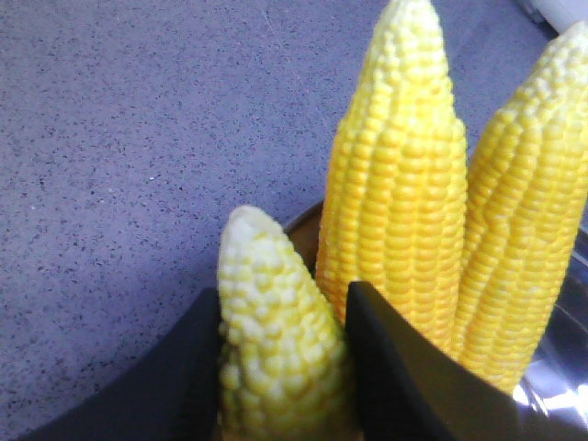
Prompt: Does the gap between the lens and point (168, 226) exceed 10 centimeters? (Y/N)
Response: Y

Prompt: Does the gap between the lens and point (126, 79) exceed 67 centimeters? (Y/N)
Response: N

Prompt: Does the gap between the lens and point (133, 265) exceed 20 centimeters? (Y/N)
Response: Y

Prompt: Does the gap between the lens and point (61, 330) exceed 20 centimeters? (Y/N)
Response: Y

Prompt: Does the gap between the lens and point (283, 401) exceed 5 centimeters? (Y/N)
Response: Y

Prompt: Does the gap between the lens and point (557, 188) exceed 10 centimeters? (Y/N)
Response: Y

